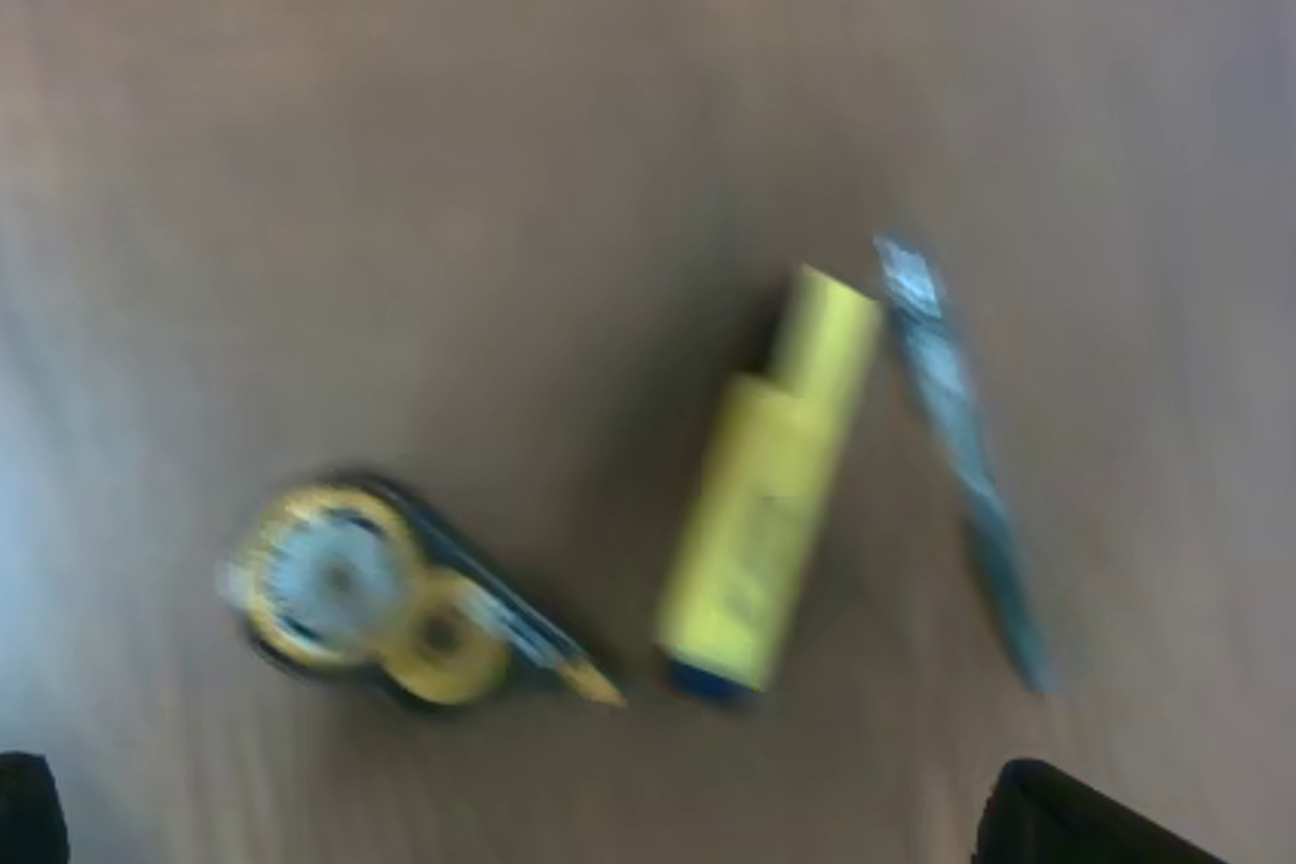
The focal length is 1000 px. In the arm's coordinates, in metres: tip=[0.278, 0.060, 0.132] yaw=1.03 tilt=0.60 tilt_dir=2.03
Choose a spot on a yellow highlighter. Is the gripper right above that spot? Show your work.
Yellow highlighter: pixel (788, 409)
Going straight down, the gripper lands at: (293, 629)
Offset right in the image ~ 0.126 m
Offset up in the image ~ 0.055 m
Image right, in the arm's axes = (cos(yaw), sin(yaw)) = (cos(1.03), sin(1.03)) = (0.515, 0.857)
Image up, in the arm's axes = (-sin(yaw), cos(yaw)) = (-0.857, 0.515)
Move = offset right * image right + offset up * image up = 0.126 * (0.515, 0.857) + 0.055 * (-0.857, 0.515) = (0.018, 0.136) m
New position = tip + move = (0.278, 0.060) + (0.018, 0.136) = (0.296, 0.196) m
Distance to move = sqrt(0.018**2 + 0.136**2) = 0.137 m
Lined up (within 0.02 m)? 0.137 >= 0.02, so no
